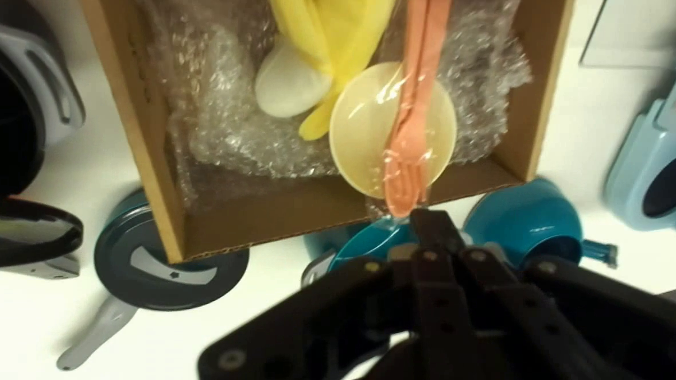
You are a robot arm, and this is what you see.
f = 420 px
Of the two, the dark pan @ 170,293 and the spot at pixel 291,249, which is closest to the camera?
dark pan @ 170,293
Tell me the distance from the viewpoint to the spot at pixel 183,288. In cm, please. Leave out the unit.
35.4
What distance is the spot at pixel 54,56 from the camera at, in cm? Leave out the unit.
20.0
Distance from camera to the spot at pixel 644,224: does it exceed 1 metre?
no
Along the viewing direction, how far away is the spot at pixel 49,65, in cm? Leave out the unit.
20.0
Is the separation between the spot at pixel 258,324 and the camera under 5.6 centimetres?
no
